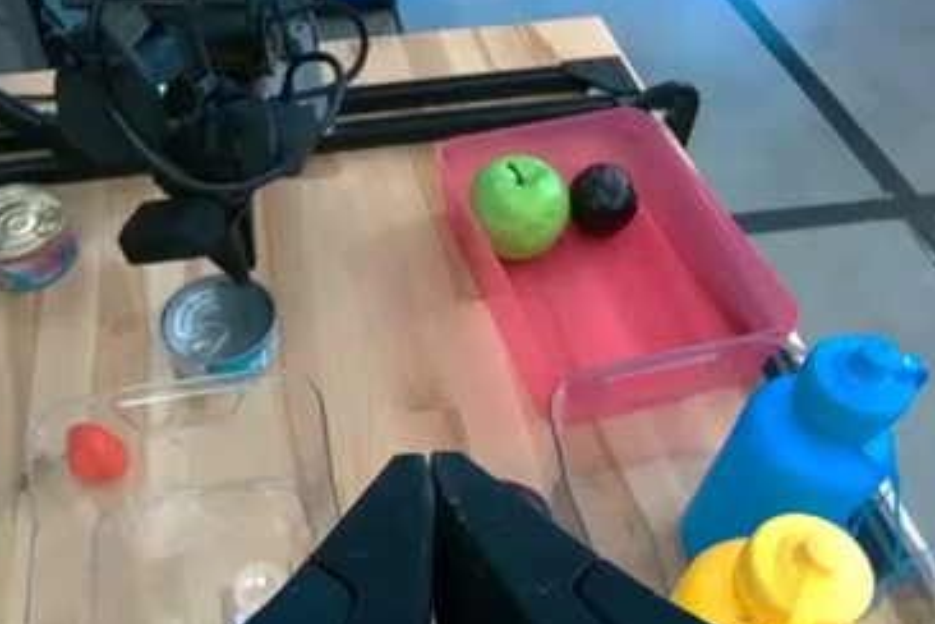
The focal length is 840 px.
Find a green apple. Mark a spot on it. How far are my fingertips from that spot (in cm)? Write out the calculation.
Where the fingertips would meet: pixel (444, 498), depth ≈ 10.9 cm
Green apple: pixel (517, 193), depth ≈ 63.6 cm
Ahead = object depth - fingertip depth = 63.6 - 10.9 = 52.7 cm
Right of the fingertips ≈ 10.6 cm
Down from the fingertips ≈ -14.3 cm
Straight-line distance = √(ahead² + right² + down²) = √(52.7² + 10.6² + (-14.3)²) = 55.6 cm
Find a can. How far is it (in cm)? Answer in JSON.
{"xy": [19, 239], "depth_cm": 65.1}
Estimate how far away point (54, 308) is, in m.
0.664
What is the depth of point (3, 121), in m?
0.702
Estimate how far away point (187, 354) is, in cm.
60.2
